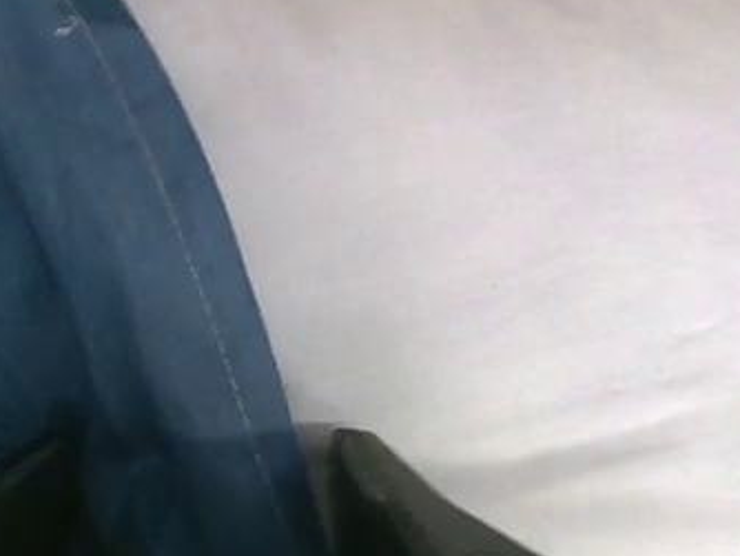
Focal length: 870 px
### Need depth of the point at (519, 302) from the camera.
In camera coordinates, the point at (519, 302) has a depth of 5.9 in.

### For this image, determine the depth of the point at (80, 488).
The range from the camera to the point at (80, 488) is 4.9 in.

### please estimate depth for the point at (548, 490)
From the viewpoint of this photo, the point at (548, 490) is 5.7 in away.

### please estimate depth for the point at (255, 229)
The distance from the camera to the point at (255, 229) is 5.3 in.

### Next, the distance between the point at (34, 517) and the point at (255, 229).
The straight-line distance between the point at (34, 517) and the point at (255, 229) is 2.1 in.

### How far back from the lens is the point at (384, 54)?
In this image, the depth of the point at (384, 54) is roughly 6.3 in.

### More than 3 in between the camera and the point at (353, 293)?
Yes

